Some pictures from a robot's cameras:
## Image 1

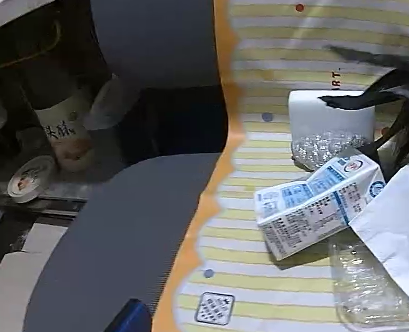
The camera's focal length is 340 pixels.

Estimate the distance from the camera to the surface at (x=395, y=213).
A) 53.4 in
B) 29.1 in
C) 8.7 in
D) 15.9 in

C

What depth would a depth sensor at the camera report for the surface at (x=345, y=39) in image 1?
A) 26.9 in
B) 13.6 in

B

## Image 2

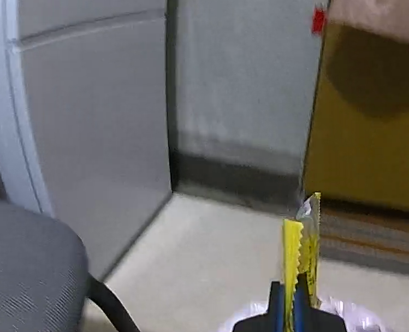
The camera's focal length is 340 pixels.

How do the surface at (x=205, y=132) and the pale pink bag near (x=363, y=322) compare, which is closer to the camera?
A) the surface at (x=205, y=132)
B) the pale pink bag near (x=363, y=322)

B

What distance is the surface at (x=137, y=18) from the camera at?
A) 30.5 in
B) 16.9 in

A

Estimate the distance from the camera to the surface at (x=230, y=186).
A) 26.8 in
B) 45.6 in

B

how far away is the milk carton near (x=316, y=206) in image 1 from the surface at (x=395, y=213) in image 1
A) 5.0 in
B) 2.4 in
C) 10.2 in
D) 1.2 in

B

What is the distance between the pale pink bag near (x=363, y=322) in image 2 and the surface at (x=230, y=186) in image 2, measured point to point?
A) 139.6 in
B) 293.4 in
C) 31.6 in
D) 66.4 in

C

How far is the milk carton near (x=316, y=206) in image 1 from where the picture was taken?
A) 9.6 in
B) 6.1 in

A

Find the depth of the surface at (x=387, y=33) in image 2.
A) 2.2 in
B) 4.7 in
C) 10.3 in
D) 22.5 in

D

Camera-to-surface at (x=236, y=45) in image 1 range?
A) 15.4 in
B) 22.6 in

A

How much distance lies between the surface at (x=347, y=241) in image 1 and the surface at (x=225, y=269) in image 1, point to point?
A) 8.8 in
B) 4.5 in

B

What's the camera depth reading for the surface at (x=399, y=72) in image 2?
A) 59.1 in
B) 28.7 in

B

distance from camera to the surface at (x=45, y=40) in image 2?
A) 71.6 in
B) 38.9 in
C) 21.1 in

C

